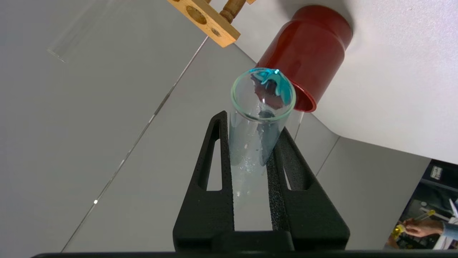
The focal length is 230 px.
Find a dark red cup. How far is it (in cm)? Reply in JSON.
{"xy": [309, 45], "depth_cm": 22.5}
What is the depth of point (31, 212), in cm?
37.4
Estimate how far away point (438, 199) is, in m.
1.020
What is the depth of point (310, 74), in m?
0.222
